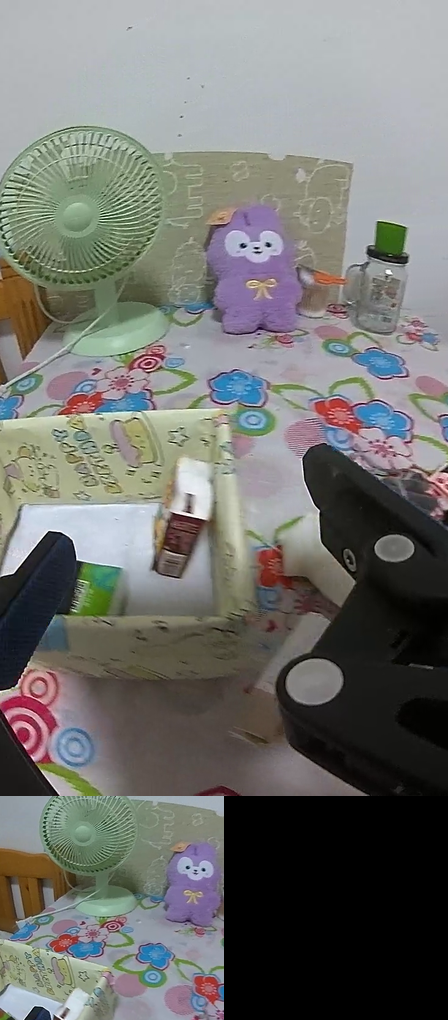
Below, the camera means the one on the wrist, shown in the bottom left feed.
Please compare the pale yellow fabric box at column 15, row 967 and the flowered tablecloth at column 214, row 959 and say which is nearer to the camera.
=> The pale yellow fabric box
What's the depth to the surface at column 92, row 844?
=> 459 mm
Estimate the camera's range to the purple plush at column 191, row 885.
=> 527 mm
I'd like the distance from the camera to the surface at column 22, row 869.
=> 780 mm
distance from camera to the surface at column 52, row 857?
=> 517 mm
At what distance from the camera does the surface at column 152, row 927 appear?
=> 530 mm
